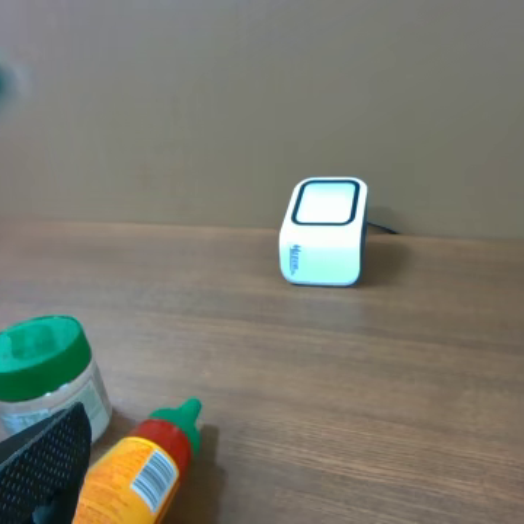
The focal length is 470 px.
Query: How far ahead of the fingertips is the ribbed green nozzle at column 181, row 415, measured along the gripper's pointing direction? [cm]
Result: About 17.1 cm
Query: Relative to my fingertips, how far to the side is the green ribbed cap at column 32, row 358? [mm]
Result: 181 mm to the left
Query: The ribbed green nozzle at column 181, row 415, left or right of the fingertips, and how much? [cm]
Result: 9.2 cm to the left
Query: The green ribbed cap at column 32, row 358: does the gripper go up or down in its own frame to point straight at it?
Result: Down
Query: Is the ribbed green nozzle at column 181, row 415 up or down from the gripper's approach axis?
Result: Down
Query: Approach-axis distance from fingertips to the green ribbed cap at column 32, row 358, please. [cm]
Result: About 17.1 cm
